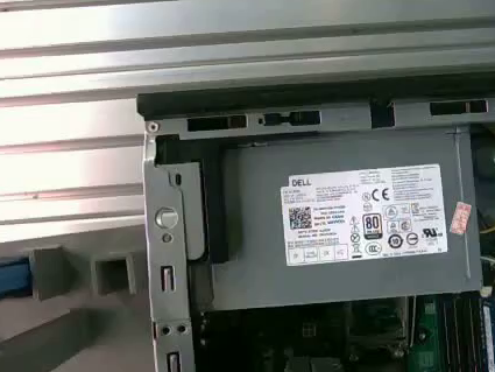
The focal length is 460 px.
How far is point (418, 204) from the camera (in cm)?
22.1
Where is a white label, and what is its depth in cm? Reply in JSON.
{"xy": [368, 213], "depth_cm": 22.0}
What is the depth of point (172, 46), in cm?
38.3
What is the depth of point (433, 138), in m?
0.222
